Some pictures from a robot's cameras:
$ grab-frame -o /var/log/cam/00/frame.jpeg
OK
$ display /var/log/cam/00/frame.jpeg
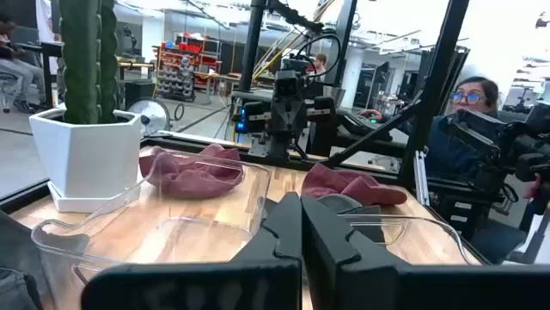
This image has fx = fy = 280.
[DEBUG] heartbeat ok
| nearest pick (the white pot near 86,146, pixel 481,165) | the white pot near 86,146 |
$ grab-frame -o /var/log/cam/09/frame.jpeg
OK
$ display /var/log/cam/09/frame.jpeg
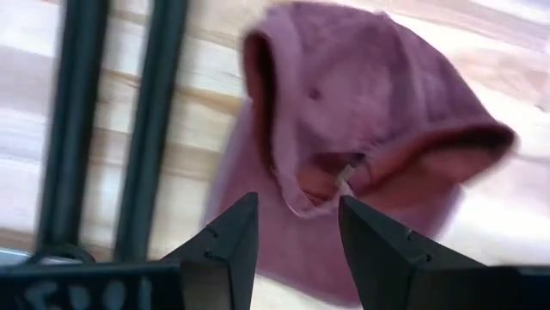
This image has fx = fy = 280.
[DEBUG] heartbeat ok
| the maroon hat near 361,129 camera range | 9.3 inches |
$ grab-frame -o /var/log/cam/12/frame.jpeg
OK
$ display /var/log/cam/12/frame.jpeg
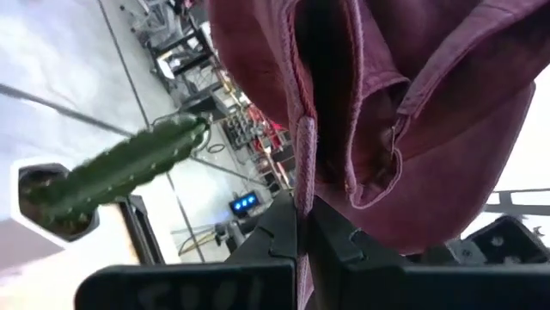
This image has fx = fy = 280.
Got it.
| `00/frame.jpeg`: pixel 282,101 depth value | 23.4 inches |
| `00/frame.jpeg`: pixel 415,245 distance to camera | 18.8 inches |
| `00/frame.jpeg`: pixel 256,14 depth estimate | 43.5 inches |
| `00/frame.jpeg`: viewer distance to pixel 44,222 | 15.0 inches |
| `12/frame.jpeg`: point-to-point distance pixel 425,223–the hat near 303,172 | 5.0 inches |
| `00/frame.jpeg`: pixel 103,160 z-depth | 16.7 inches |
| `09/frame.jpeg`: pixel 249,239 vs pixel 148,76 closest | pixel 249,239 |
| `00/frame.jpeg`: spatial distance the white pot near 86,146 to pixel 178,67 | 167.6 inches |
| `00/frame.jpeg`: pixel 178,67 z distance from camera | 167.0 inches |
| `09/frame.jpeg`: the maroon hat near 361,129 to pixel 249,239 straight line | 7.0 inches |
